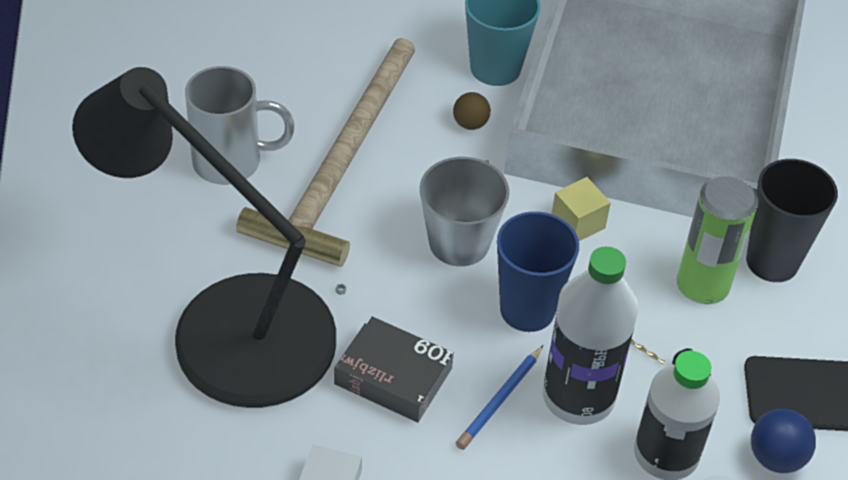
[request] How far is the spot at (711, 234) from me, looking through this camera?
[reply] 1.42 m
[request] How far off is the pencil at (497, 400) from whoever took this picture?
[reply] 1.41 m
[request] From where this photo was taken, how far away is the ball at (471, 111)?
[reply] 1.61 m
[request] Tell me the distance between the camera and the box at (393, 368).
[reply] 1.40 m
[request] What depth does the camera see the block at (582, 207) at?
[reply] 1.52 m
